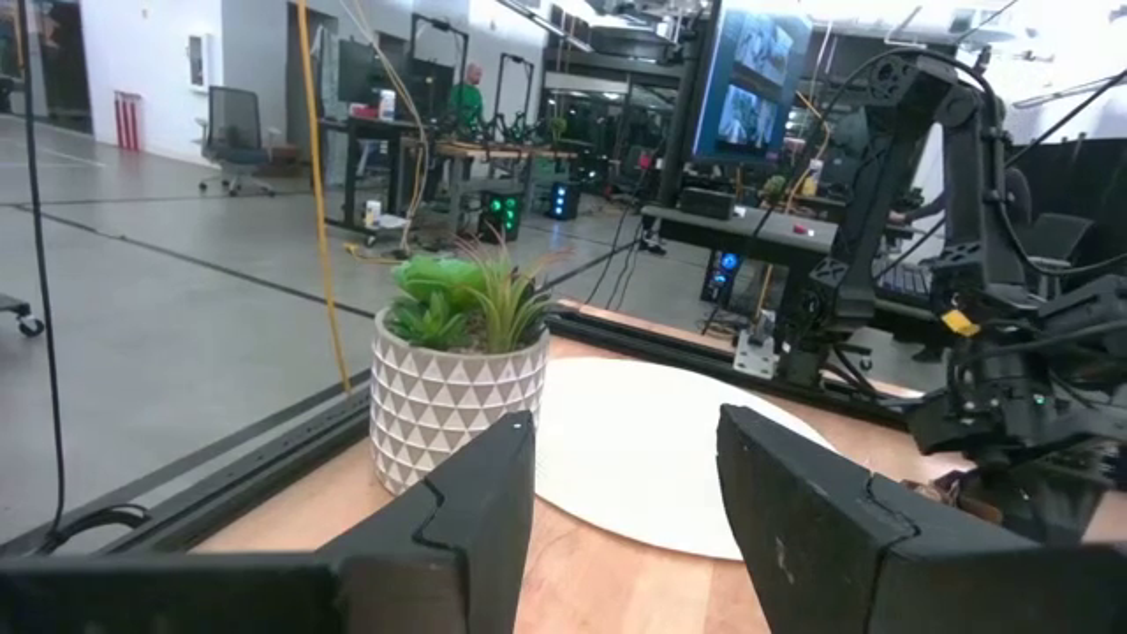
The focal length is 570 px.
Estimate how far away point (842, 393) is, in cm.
73.6
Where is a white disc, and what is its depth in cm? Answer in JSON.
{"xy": [627, 411], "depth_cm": 61.8}
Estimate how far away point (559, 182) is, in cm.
520.6
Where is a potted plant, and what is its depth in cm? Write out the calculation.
Location: (460, 346)
Edge pixels: (374, 366), (543, 374)
Apparent size = sqrt((543 - 374)**2 + (374 - 366)**2) = 169 px
Physical size ~ 12.0 cm
Distance from the camera = focal length * physical size / apparent size = 570 * 12.0 / 169 = 40.5 cm
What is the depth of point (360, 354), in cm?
265.9
